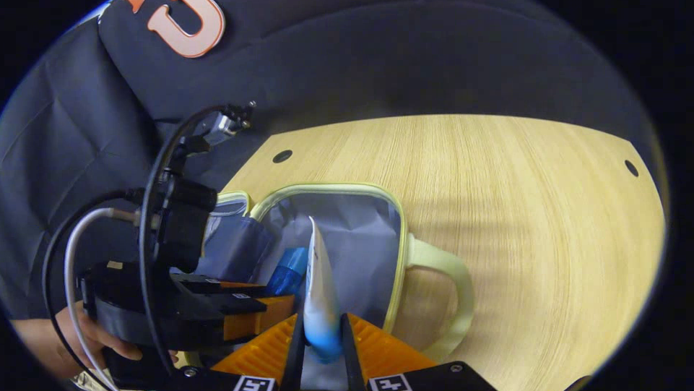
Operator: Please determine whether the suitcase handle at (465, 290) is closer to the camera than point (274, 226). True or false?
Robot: True.
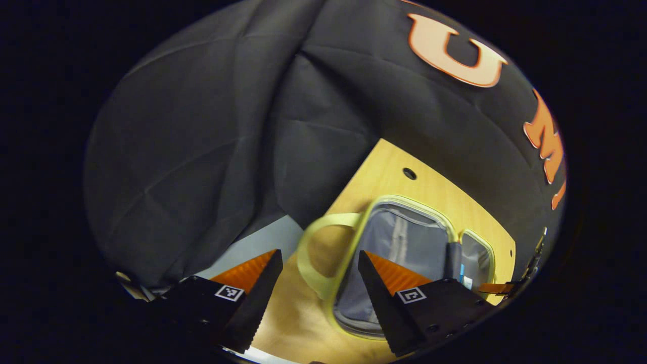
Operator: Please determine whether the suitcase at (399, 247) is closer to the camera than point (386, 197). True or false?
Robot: True.
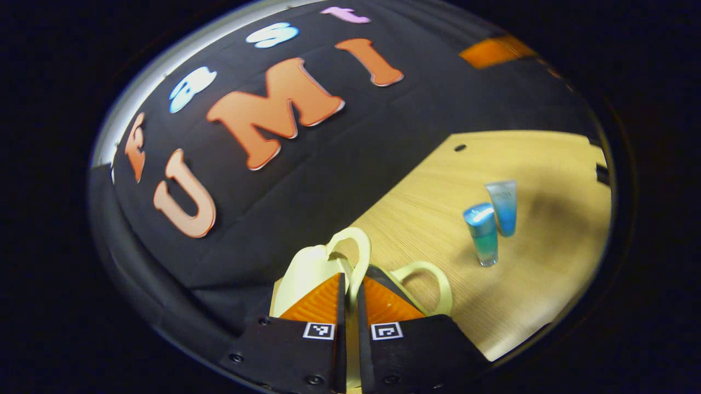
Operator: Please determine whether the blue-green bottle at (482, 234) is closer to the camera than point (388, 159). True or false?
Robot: True.
